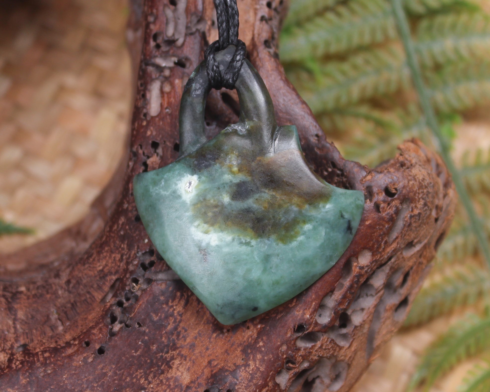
the carved stone pendant at (x=243, y=205) distance to camera (inches): 4.6
the pendant loop distance to camera (inches): 4.8
the spot at pixel (x=296, y=335) distance to camera (inches): 4.7
the spot at pixel (x=396, y=264) distance to camera (inches): 5.0
